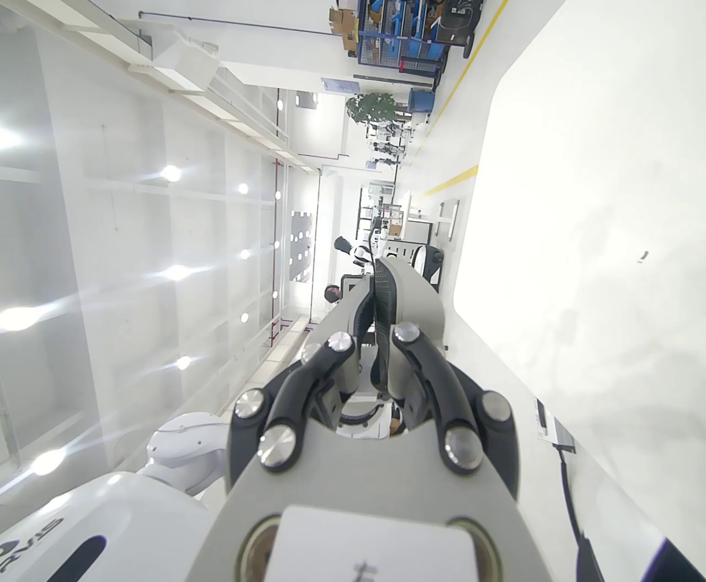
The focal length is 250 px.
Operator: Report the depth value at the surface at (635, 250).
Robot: 0.24 metres
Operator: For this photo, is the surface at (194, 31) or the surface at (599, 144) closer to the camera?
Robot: the surface at (599, 144)
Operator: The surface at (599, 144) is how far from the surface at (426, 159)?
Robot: 4.96 metres
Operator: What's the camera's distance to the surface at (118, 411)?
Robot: 3.65 metres
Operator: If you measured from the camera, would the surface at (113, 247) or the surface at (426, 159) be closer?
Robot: the surface at (113, 247)
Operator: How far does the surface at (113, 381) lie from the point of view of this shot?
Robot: 3.56 metres
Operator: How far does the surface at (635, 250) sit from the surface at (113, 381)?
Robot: 5.47 metres
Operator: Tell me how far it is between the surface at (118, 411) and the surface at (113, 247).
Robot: 2.42 metres
